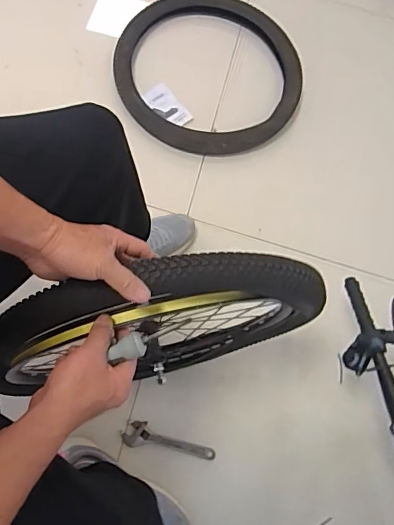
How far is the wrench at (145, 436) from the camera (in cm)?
92.0
